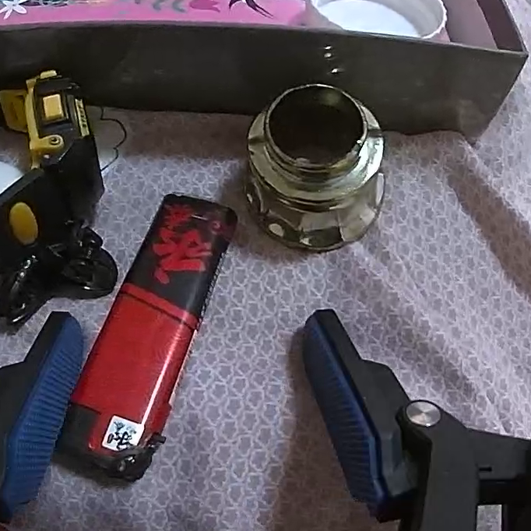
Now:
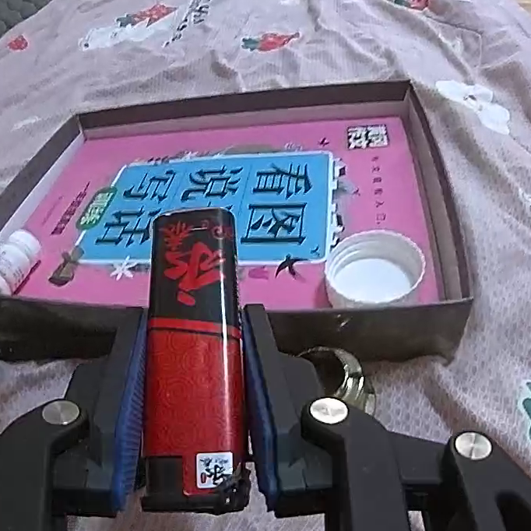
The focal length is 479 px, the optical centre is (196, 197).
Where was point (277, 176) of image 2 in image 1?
out of view
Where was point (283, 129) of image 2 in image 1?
out of view
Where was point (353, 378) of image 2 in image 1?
[371, 137]
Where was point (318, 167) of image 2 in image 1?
out of view
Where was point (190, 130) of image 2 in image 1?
out of view
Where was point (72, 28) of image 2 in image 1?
out of view
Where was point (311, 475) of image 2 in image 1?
on the gripper
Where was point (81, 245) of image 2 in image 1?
out of view
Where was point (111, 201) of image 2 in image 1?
out of view
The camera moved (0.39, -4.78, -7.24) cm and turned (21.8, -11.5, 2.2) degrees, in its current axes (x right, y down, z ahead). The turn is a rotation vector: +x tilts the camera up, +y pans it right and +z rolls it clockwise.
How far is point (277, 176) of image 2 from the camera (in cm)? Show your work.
Match in image 1: out of view, so can't triangulate
Depth ≈ 32.9 cm
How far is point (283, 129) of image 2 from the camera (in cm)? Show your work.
Match in image 1: out of view, so can't triangulate
Depth ≈ 38.0 cm
